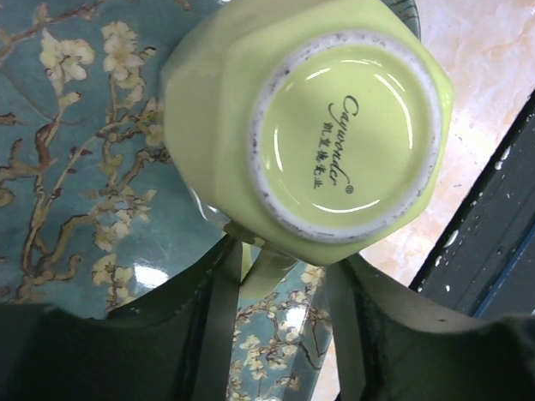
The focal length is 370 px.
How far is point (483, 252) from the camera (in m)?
0.268
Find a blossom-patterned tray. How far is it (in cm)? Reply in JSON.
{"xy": [58, 220], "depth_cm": 17.3}
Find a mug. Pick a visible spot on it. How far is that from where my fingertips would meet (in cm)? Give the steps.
Where the fingertips would meet: pixel (282, 243), depth ~ 14.9 cm
Mug: pixel (308, 92), depth ~ 7.5 cm
Ahead = object depth - fingertip depth = 7.5 - 14.9 = -7.4 cm
Right of the fingertips ~ 0.5 cm
Down from the fingertips ~ -4.0 cm
Total distance = sqrt(ahead**2 + right**2 + down**2) = sqrt((-7.4)**2 + 0.5**2 + (-4.0)**2) = 8.4 cm
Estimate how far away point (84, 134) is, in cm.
16.6
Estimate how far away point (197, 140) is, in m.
0.081
